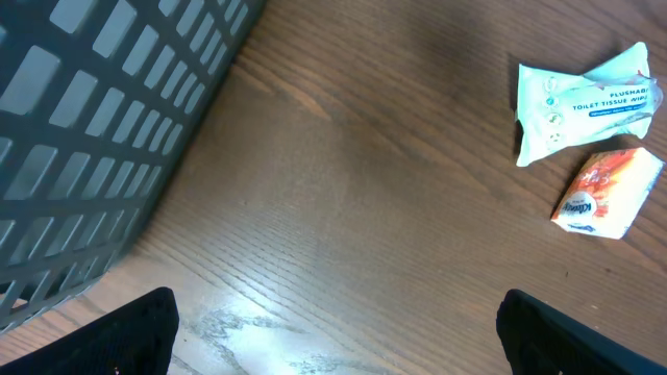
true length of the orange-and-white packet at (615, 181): 0.075 metres
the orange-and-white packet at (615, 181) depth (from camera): 0.265 metres
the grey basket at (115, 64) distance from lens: 0.163 metres
